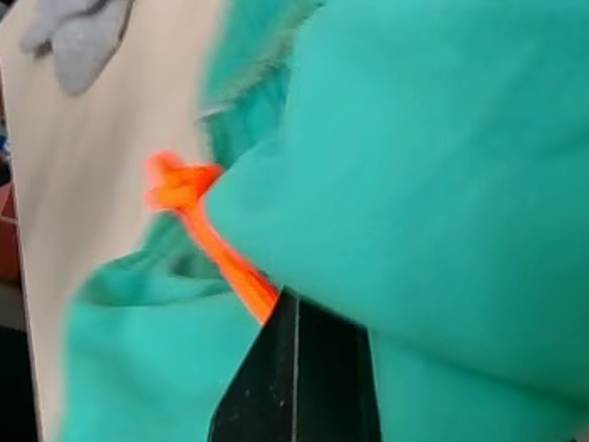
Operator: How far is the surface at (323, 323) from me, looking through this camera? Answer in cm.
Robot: roughly 6.6 cm
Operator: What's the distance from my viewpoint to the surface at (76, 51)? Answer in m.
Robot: roughly 0.430 m
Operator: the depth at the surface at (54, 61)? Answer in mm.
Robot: roughly 458 mm
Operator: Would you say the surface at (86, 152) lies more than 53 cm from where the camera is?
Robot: no
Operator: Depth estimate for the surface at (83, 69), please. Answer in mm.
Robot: roughly 415 mm
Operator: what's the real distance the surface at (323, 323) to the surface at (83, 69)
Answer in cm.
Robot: roughly 38.9 cm
